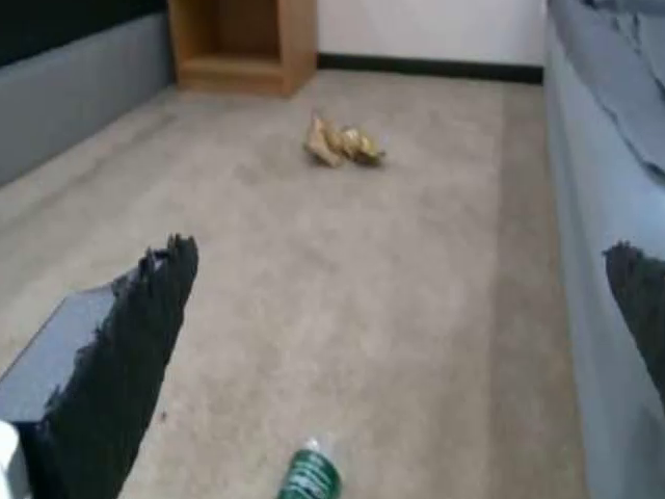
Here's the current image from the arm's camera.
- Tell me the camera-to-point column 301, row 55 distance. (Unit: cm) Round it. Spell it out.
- one hundred seventy-eight centimetres
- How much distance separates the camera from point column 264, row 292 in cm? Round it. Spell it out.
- eighty-eight centimetres
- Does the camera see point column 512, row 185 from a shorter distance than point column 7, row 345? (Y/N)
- N
